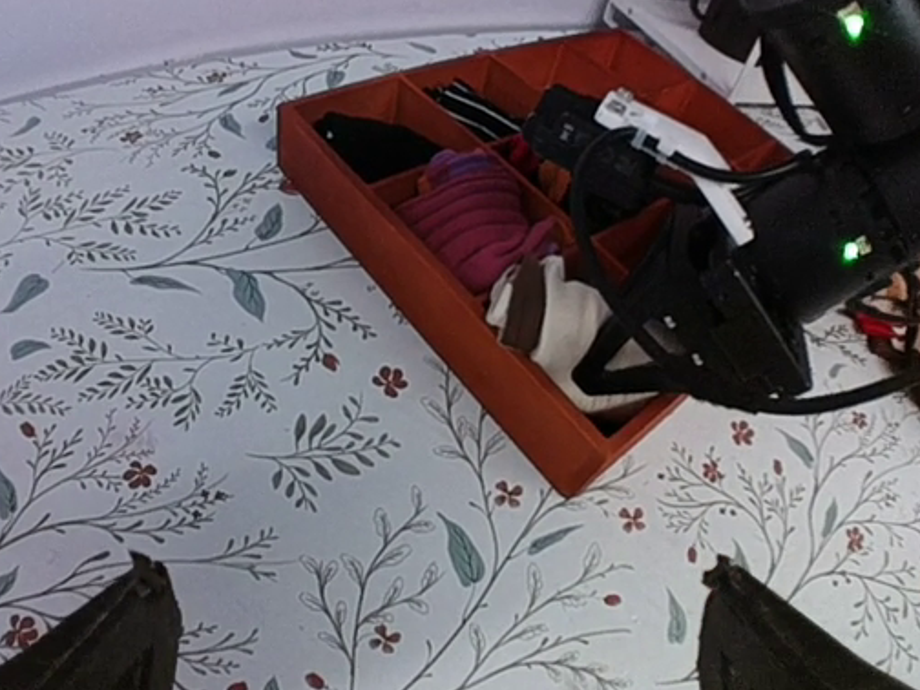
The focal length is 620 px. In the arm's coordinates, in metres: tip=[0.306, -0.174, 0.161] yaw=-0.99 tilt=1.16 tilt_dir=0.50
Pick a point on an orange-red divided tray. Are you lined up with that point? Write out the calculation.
Orange-red divided tray: at (568, 448)
Going straight down, the gripper lands at: (367, 683)
Offset right in the image ≈ 0.080 m
Offset up in the image ≈ 0.097 m
Image right, in the arm's axes = (cos(yaw), sin(yaw)) = (cos(-0.99), sin(-0.99)) = (0.549, -0.836)
Image up, in the arm's axes = (-sin(yaw), cos(yaw)) = (0.836, 0.549)
Move = offset right × image right + offset up × image up = 0.080 × (0.549, -0.836) + 0.097 × (0.836, 0.549) = (0.125, -0.014) m
Goal = tip + move = (0.306, -0.174) + (0.125, -0.014) = (0.431, -0.188) m
Length of the move = √(0.125² + (-0.014)²) = 0.126 m
Lined up (within 0.02 m)? 0.126 ≥ 0.02, so no
